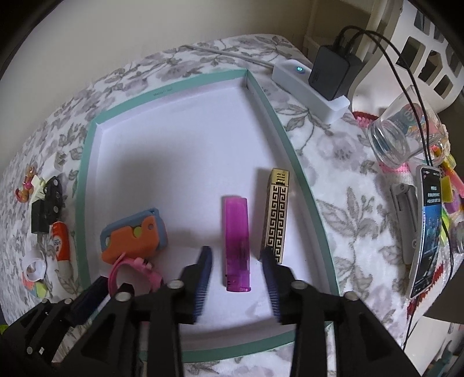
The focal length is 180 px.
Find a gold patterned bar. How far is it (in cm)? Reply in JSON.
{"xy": [277, 185], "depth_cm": 14.6}
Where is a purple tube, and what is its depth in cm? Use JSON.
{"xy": [235, 210], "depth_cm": 15.0}
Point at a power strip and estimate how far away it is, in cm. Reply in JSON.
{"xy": [290, 74], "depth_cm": 18.3}
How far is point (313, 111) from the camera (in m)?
0.194
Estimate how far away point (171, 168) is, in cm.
17.4
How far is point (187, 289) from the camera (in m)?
0.077
